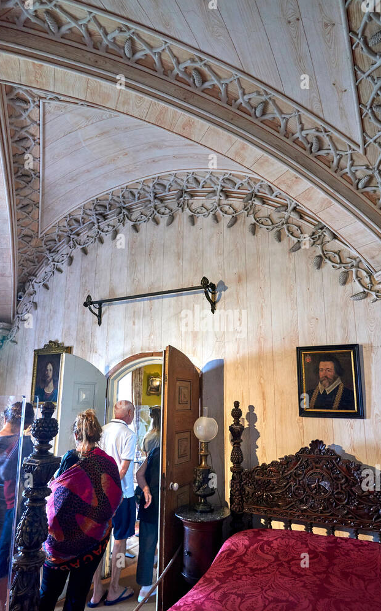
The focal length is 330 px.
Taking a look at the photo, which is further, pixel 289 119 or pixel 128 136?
pixel 128 136

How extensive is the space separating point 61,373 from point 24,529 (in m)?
2.80

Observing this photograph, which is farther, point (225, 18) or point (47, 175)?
point (47, 175)

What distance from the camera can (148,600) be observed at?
3.25 metres

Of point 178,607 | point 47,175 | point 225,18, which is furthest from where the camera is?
point 47,175

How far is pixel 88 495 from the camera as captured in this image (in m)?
2.30

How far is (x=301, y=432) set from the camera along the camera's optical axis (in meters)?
3.17

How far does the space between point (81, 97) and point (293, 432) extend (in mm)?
3484

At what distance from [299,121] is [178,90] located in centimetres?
93

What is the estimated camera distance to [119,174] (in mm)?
4523

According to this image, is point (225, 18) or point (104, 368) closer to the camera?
point (225, 18)

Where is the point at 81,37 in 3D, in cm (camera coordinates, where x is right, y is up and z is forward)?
(-74, 183, 265)

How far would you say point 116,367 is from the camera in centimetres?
443

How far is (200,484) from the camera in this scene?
314cm

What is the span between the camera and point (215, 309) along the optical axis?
4029 mm

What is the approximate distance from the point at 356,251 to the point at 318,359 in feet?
3.57

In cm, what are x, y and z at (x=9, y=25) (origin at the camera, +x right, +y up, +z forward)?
(-121, 187, 264)

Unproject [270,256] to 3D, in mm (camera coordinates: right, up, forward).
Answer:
(933, 532, 3859)

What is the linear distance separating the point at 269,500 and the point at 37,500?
2.28 m

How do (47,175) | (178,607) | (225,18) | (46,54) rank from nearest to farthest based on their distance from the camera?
(178,607), (225,18), (46,54), (47,175)

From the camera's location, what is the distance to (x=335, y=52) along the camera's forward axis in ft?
6.95

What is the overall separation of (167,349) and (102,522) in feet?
5.07

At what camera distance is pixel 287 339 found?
138 inches
